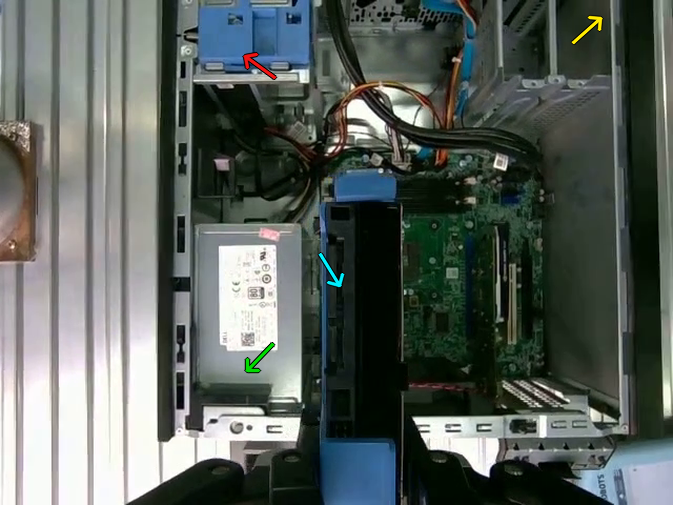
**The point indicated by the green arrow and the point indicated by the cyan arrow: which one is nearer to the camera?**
The point indicated by the cyan arrow

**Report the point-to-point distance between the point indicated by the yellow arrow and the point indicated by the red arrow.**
294 mm

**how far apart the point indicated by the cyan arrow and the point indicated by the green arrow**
206 mm

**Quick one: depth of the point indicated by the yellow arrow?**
343 mm

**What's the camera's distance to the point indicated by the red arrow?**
299 mm

